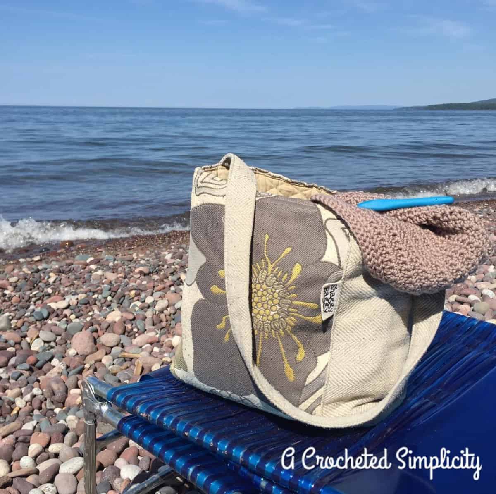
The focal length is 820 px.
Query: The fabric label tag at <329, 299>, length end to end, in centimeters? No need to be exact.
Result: It comes to about 5 cm.
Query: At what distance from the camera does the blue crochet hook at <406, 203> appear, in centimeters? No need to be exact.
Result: Depth: 110 cm.
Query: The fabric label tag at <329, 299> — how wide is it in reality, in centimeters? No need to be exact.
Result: I'd say 2 cm.
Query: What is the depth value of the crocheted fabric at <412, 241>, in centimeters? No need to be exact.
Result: That's 106 cm.
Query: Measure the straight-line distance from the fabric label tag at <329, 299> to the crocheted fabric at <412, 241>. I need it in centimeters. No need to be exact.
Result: Approximately 13 cm.
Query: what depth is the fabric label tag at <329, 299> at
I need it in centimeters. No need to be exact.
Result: It's about 106 cm away.
